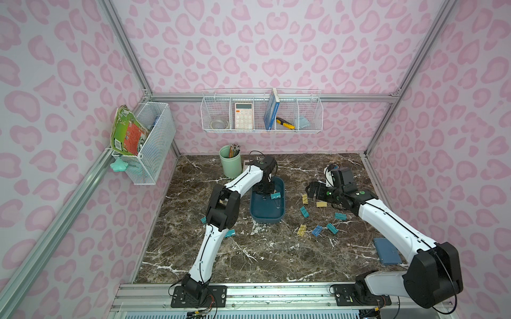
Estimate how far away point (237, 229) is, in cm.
92.3
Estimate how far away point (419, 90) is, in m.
0.867
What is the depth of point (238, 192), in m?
0.638
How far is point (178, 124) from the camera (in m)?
1.110
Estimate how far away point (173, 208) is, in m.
1.002
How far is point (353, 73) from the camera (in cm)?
90.8
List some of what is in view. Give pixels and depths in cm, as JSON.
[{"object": "teal binder clip", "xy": [305, 213], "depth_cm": 95.7}, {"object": "yellow binder clip", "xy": [303, 227], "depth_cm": 91.0}, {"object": "blue binder clip held", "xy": [316, 231], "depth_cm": 89.6}, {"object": "clear tape roll", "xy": [216, 124], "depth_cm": 98.6}, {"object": "blue book in basket", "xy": [271, 110], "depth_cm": 89.2}, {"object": "pencils in cup", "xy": [234, 149], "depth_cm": 102.4}]
